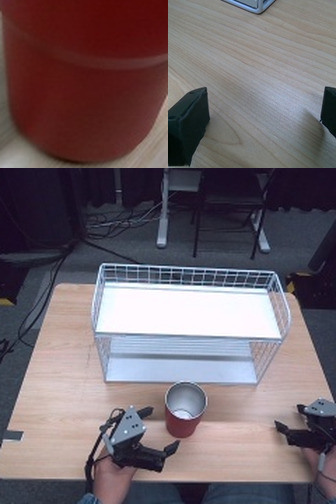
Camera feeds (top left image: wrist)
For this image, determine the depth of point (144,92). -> The depth is 13.5 centimeters.
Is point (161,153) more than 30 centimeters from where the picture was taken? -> No
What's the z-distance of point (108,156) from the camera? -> That's 16.2 centimeters.
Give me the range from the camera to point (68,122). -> Depth: 14.3 centimeters.
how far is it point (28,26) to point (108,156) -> Just about 7.3 centimeters.
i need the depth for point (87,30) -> Roughly 10.6 centimeters from the viewpoint.
